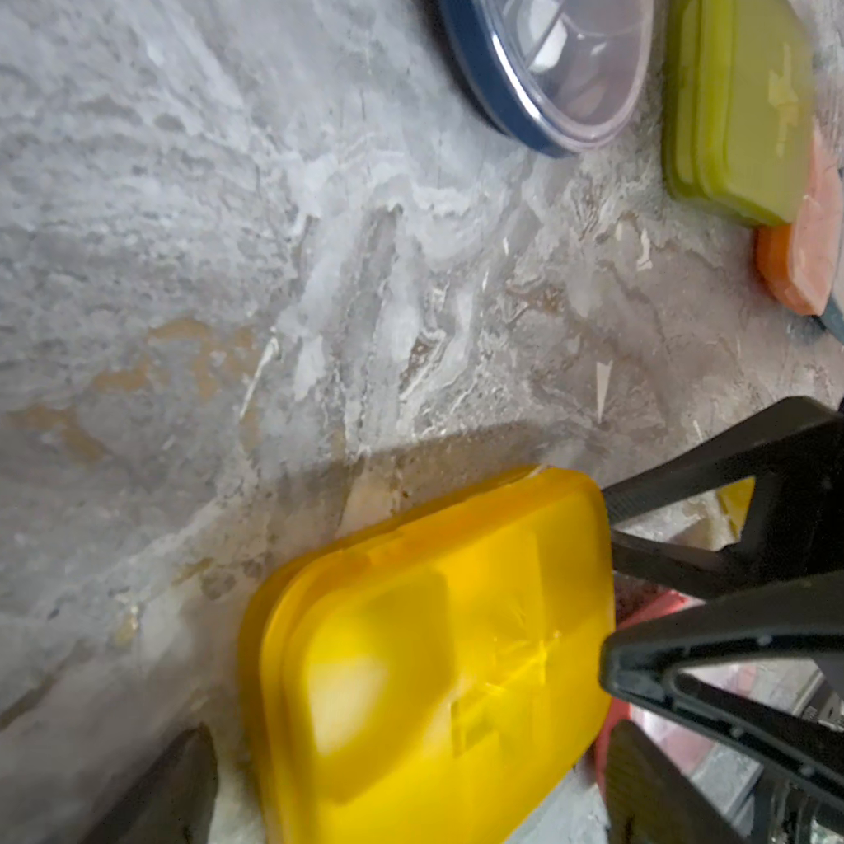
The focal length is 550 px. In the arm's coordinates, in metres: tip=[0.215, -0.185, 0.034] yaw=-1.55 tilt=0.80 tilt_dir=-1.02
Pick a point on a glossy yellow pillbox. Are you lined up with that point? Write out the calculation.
Glossy yellow pillbox: at (424, 698)
Spot straight below the gripper: (402, 743)
Gap right in the image ≈ 0.005 m
Gap up in the image ≈ 0.006 m
Image right, in the arm's axes = (cos(yaw), sin(yaw)) = (cos(-1.55), sin(-1.55)) = (0.021, -1.000)
Image up, in the arm's axes = (-sin(yaw), cos(yaw)) = (1.000, 0.021)
Move = gap right × image right + gap up × image up = 0.005 × (0.021, -1.000) + 0.006 × (1.000, 0.021) = (0.006, -0.005) m
New position = tip + move = (0.215, -0.185) + (0.006, -0.005) = (0.221, -0.190) m
Distance to move = √(0.006² + (-0.005)²) = 0.008 m
Lined up (within 0.02 m)? 0.008 < 0.02, so yes
